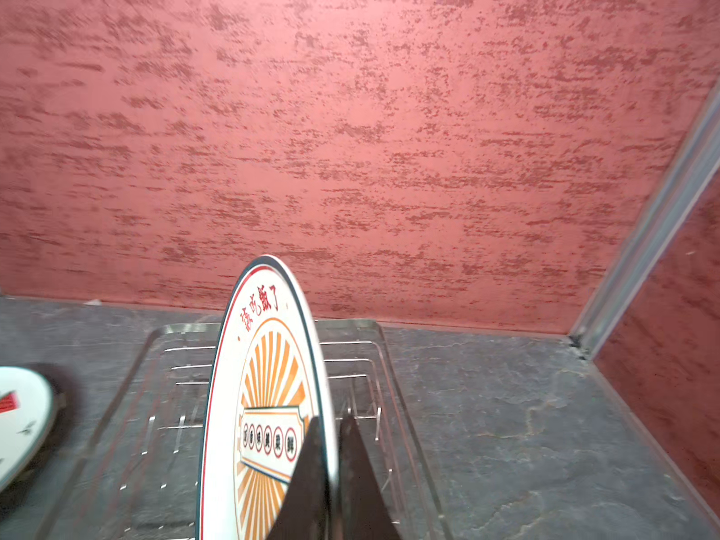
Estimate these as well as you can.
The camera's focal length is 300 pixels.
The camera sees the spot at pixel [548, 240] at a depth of 53.9 cm.
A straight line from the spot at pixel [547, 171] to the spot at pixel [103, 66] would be 63.7 cm long.
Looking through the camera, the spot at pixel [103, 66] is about 36.4 cm away.
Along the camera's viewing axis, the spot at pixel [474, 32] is 37.7 cm out.
